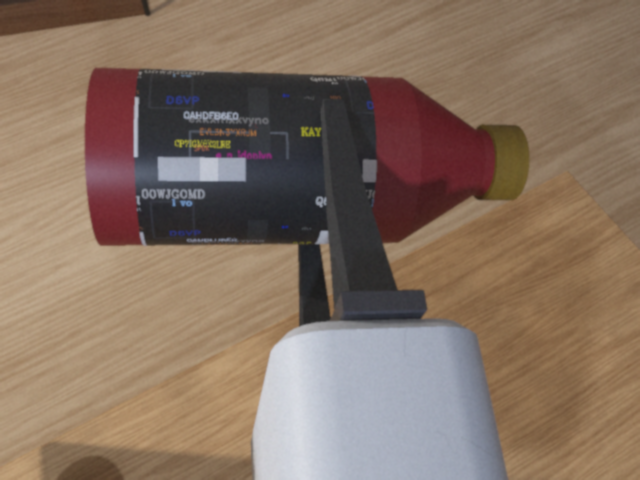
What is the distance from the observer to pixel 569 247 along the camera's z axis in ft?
2.03

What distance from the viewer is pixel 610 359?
0.57 meters

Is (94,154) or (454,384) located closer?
(454,384)

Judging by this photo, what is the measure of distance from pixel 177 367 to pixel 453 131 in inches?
47.69

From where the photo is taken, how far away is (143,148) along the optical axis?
0.21m

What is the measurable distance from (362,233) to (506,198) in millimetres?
100

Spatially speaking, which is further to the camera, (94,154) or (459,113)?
(459,113)

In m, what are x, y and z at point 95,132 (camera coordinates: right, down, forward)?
(-0.070, -0.034, 0.208)

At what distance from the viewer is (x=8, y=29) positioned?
181.1 cm

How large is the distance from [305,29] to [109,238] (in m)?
1.71

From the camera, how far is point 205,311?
1422 mm

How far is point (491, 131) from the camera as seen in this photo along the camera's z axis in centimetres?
25.2

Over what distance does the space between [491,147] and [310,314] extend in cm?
9.3

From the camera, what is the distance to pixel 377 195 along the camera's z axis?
22.6 centimetres

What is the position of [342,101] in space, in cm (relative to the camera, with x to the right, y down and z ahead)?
(0.7, -4.5, 21.7)

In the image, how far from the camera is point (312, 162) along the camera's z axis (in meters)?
0.22

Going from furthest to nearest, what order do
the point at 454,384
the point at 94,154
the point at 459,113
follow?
1. the point at 459,113
2. the point at 94,154
3. the point at 454,384
